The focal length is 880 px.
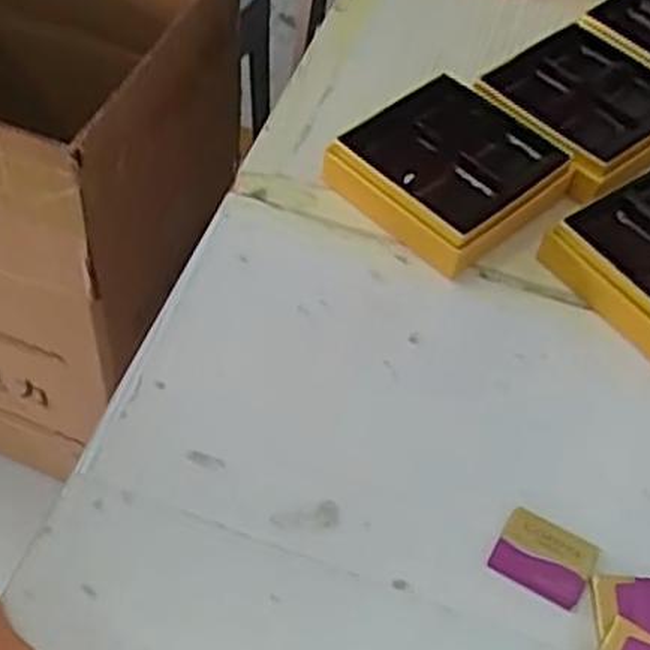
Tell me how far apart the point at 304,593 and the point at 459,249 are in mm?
199

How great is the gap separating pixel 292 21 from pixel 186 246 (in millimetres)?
1474

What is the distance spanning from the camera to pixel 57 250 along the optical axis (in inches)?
31.55

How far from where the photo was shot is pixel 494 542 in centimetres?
38.3

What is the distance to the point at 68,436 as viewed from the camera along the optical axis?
1.102 meters

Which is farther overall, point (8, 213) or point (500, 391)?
point (8, 213)

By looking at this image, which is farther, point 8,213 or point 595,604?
point 8,213

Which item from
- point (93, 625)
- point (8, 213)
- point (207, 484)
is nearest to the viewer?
point (93, 625)

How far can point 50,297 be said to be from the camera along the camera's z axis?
0.857m

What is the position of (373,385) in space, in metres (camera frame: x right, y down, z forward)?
(0.024, 0.031, 0.438)

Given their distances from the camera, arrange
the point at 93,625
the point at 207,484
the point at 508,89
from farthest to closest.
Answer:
1. the point at 508,89
2. the point at 207,484
3. the point at 93,625

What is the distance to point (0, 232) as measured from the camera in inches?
32.12

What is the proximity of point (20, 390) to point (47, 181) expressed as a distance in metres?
0.389

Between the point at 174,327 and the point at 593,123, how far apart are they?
0.274 meters

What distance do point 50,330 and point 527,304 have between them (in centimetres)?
58.5

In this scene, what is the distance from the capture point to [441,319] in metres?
0.462

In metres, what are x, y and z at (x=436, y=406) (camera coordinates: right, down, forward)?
(0.054, 0.040, 0.430)

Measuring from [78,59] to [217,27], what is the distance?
0.192 metres

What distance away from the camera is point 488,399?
17.08 inches

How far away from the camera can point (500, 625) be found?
0.363m

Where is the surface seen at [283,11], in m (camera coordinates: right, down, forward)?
(-0.102, -0.731, 2.174)

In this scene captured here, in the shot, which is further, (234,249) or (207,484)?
(234,249)

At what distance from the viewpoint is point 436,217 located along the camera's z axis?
1.525 ft
